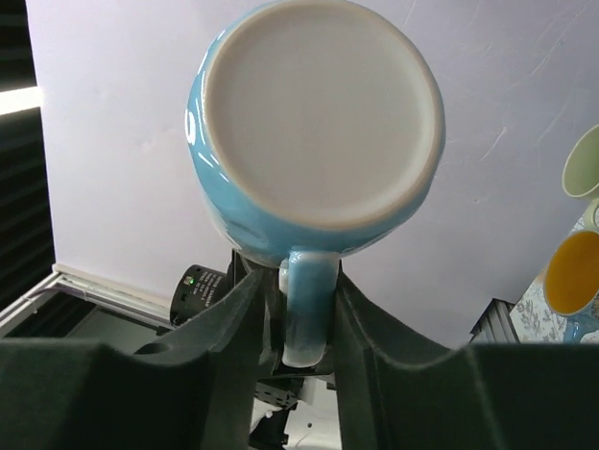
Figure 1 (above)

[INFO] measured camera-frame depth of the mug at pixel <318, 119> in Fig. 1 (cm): 11
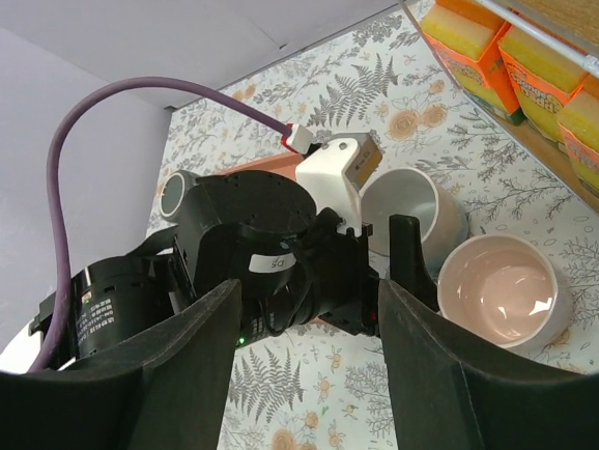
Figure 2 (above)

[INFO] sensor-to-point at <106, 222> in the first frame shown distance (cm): 81
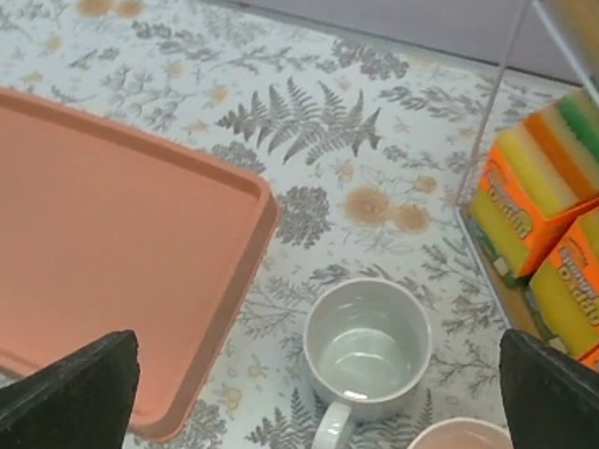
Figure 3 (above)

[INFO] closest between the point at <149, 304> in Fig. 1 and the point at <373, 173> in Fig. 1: point at <373, 173> in Fig. 1
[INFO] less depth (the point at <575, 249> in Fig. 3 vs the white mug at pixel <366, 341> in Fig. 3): point at <575, 249> in Fig. 3
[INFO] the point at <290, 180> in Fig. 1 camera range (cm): 11
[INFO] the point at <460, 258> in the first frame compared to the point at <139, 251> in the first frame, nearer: point at <460, 258> in the first frame
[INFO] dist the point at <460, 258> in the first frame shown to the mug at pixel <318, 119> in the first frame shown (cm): 63
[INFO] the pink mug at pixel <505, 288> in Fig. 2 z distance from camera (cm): 37
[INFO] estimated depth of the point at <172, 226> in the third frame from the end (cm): 78
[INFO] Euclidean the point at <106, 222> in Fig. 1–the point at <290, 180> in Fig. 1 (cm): 82
